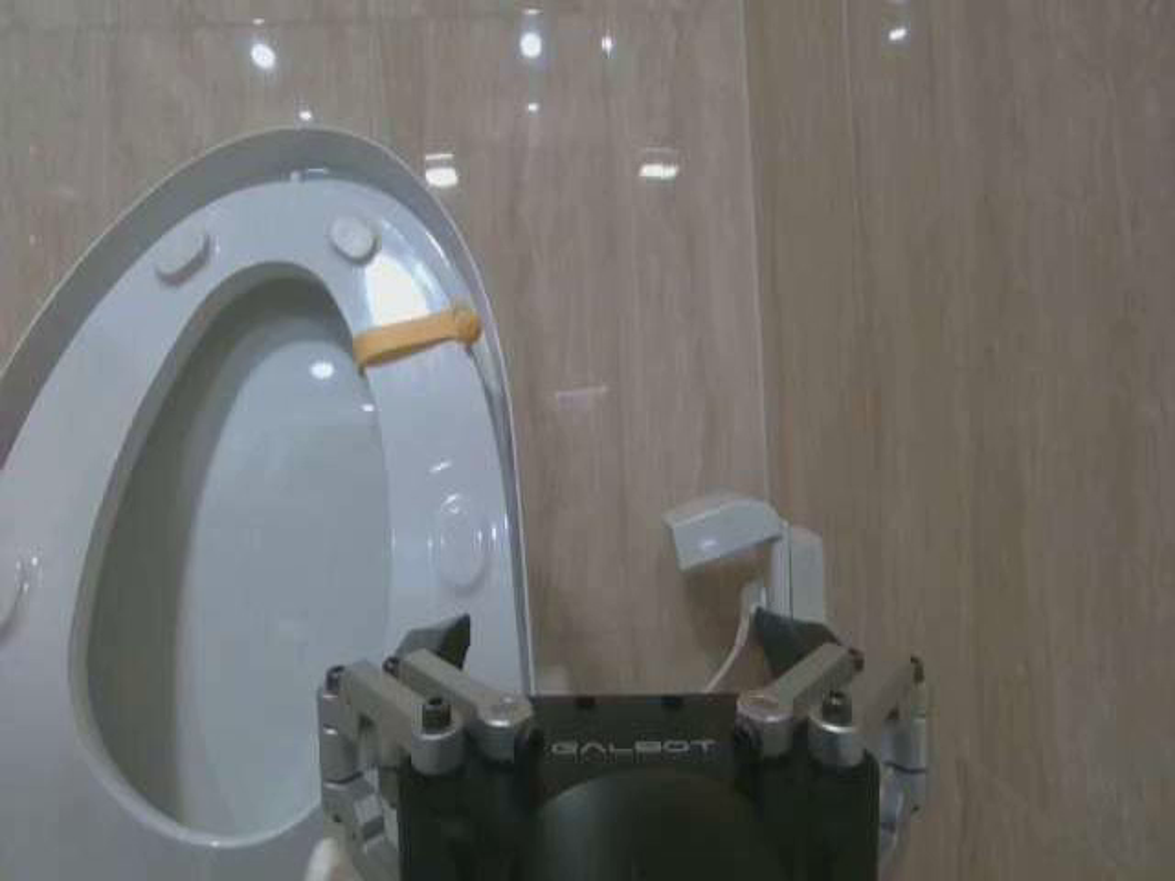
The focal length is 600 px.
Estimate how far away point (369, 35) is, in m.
0.754
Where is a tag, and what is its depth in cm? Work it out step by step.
Pixel: (415, 336)
Endpoints: (353, 351), (480, 322)
Size in the image = sqrt((480 - 353)^2 + (351 - 322)^2) = 130 px
True size ≈ 9.4 cm
Distance = focal length * true size / size in the image = 600 * 9.4 / 130 = 43.4 cm
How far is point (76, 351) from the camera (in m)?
0.440
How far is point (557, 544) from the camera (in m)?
0.738
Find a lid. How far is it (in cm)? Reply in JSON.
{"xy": [239, 551], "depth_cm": 45.6}
